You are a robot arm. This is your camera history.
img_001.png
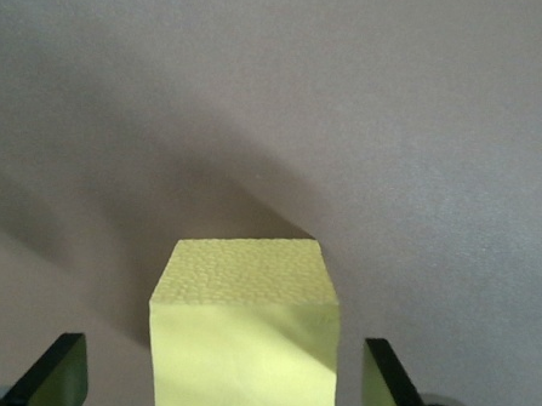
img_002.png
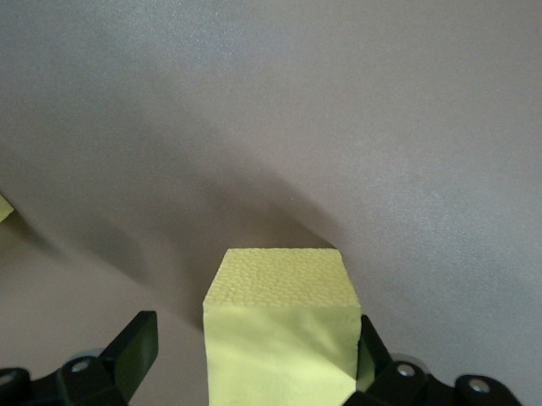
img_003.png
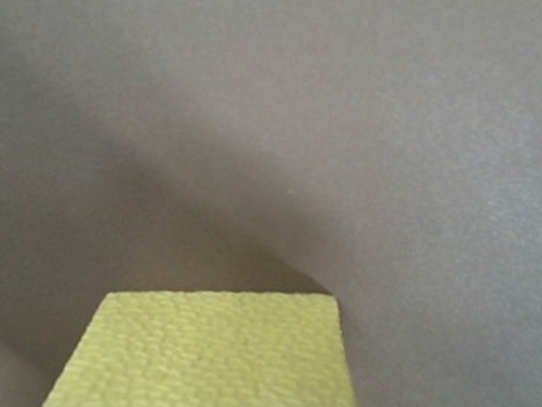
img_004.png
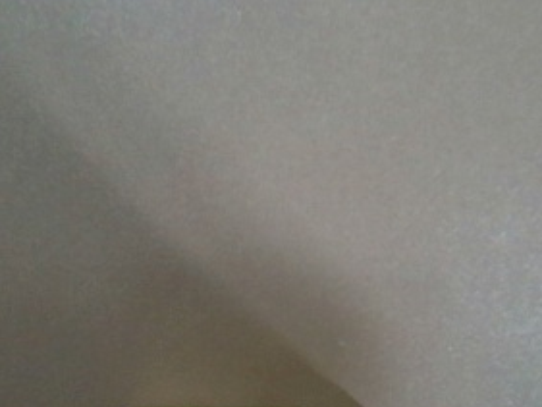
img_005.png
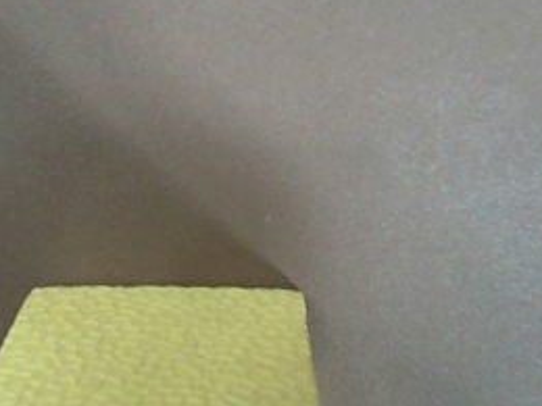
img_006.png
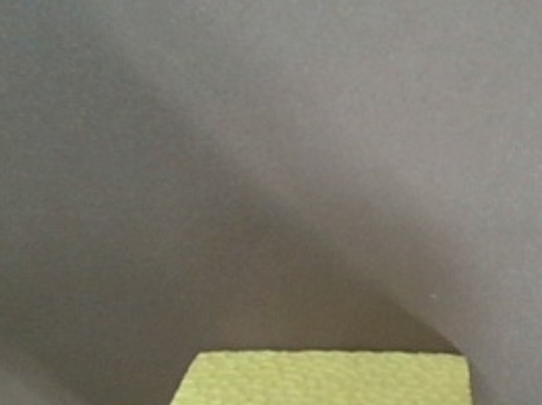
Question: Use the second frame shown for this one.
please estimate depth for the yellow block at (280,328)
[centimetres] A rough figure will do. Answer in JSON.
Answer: {"result_cm": 12}

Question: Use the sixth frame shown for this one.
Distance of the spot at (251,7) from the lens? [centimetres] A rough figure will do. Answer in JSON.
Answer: {"result_cm": 17}

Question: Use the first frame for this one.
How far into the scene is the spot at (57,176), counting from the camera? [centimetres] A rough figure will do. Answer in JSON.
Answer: {"result_cm": 19}

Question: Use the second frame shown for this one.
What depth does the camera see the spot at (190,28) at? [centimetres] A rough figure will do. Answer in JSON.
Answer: {"result_cm": 15}

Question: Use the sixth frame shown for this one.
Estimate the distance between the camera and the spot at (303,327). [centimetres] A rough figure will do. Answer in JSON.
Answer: {"result_cm": 18}

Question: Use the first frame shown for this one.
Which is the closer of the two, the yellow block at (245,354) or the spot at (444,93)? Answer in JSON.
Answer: {"result": "yellow block at (245,354)"}

